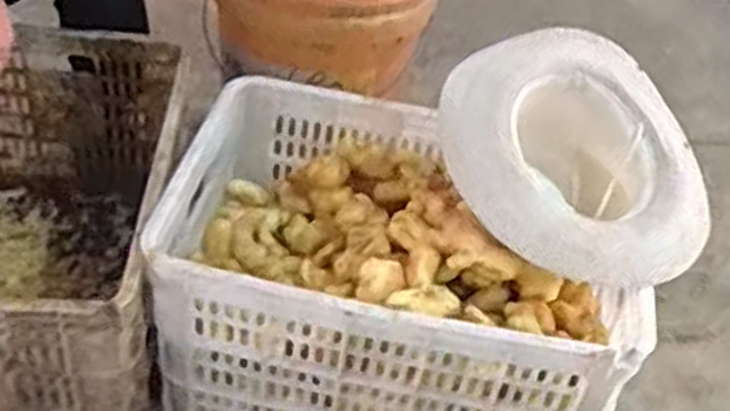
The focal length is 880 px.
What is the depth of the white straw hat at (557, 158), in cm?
101.1
